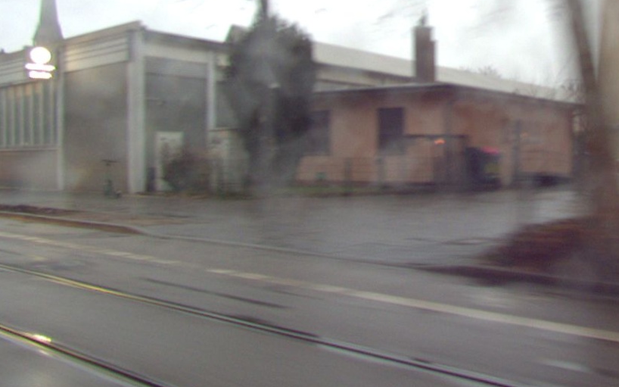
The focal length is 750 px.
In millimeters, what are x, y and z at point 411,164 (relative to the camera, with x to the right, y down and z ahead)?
(3382, -921, 24795)

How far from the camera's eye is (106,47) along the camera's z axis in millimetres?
29237

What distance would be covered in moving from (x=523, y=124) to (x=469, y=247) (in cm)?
1978

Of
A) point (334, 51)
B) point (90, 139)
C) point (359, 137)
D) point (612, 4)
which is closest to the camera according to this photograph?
point (612, 4)

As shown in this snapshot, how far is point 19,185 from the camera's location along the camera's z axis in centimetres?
3583

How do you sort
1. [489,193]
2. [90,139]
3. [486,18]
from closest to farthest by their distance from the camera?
[486,18] → [489,193] → [90,139]

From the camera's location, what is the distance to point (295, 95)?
23525mm

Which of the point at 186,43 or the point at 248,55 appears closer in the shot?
the point at 248,55

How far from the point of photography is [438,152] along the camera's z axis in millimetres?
24064

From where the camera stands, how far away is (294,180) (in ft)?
73.9

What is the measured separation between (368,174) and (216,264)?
51.7 feet

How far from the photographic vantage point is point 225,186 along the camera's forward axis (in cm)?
2381

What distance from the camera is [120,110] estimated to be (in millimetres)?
28367

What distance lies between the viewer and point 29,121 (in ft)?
113

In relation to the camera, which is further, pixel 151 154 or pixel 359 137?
pixel 151 154

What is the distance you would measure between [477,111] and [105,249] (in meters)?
16.3

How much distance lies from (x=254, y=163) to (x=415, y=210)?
296 inches

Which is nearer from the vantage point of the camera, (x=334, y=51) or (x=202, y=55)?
(x=202, y=55)

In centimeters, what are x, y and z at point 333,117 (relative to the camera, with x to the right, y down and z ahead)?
(87, -261, 2680)

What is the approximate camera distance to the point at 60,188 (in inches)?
1266

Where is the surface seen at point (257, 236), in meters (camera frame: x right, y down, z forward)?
(-0.87, 0.73, 13.96)

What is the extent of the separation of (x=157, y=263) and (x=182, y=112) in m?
18.7

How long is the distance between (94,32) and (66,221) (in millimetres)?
13229
